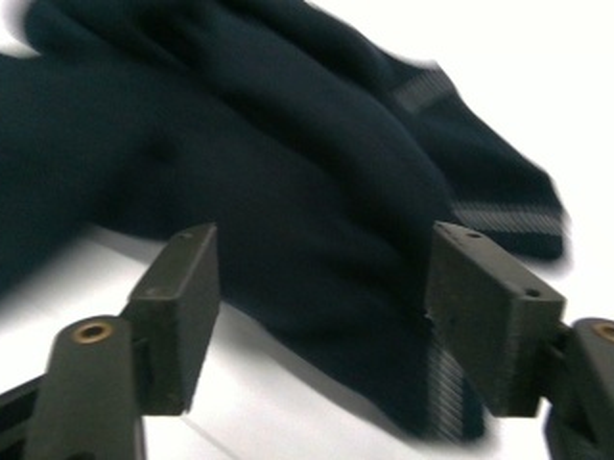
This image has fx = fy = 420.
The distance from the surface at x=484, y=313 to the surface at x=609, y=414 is 26 millimetres.
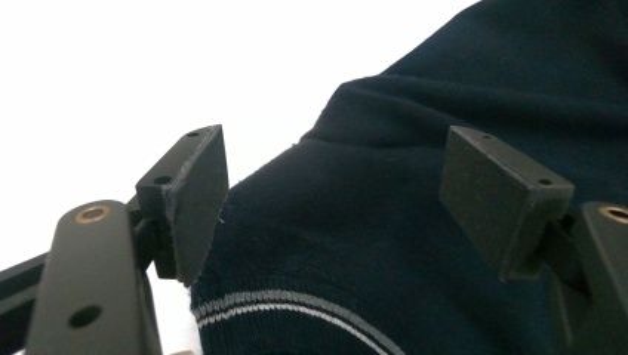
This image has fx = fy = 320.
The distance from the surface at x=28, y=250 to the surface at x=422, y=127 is 205 millimetres.
